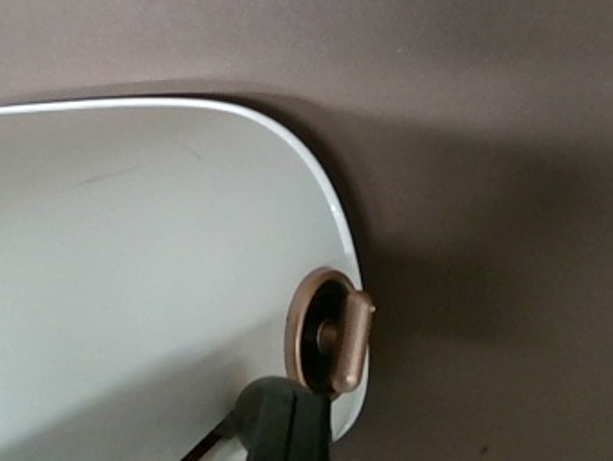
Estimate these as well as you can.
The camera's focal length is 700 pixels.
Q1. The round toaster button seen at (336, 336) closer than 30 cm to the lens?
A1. yes

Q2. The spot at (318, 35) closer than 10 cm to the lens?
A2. no

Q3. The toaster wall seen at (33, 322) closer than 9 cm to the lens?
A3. no

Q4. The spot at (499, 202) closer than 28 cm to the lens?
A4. yes

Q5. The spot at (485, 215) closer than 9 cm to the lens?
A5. no

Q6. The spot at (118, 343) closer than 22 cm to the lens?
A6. yes

